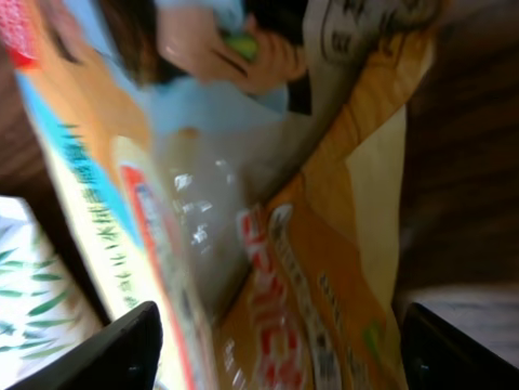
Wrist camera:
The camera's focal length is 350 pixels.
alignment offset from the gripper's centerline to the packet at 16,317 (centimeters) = left by 10.8; down by 3.5
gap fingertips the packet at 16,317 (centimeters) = 11.9
